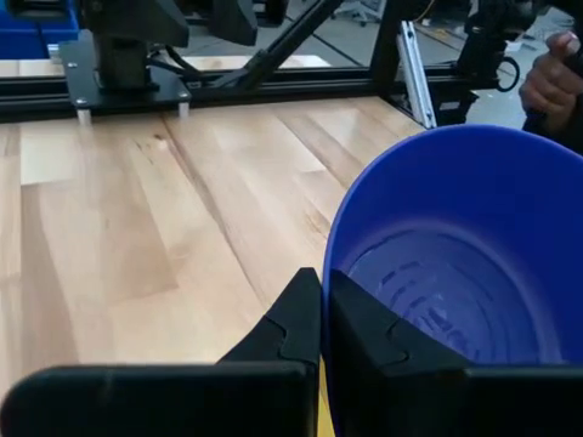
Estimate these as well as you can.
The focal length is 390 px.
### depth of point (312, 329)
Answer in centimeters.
7.1 cm.

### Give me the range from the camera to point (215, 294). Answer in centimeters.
26.1 cm.

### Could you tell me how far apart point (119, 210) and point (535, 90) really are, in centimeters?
67.6 cm.

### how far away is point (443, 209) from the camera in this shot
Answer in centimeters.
14.8 cm.

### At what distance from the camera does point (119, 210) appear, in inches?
12.2 in.

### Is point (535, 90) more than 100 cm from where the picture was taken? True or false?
False.

